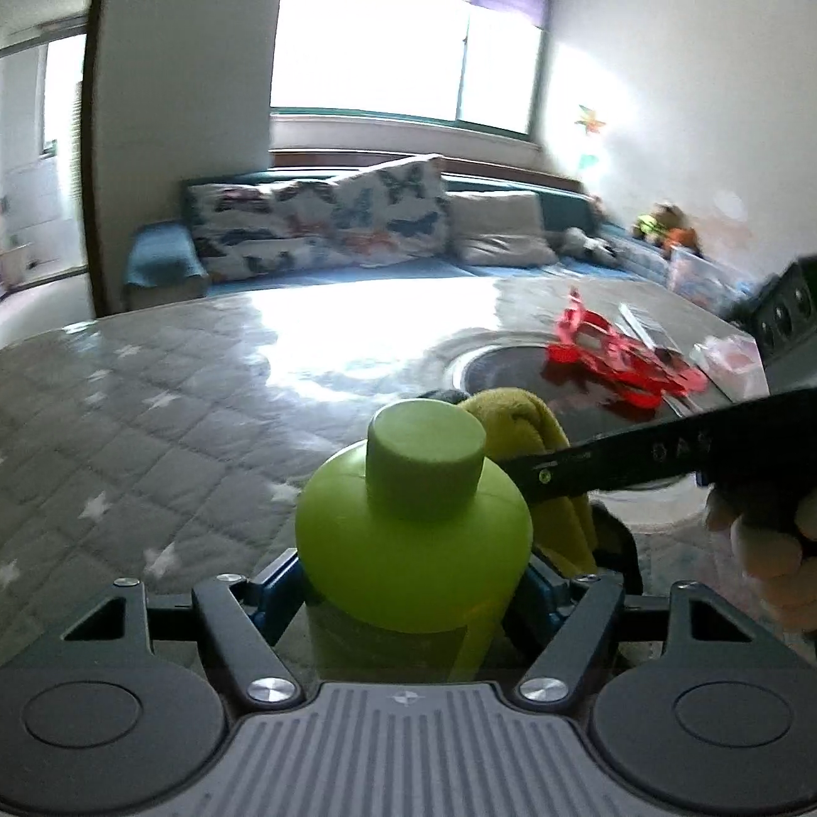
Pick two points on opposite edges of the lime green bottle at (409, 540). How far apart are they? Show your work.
Actual size: about 6.0 cm
Endpoints: (296, 540), (531, 540)
Size in pixels = 531 - 296 = 235 px
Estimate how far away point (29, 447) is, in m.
0.273
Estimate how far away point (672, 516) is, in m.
0.292
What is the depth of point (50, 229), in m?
2.648
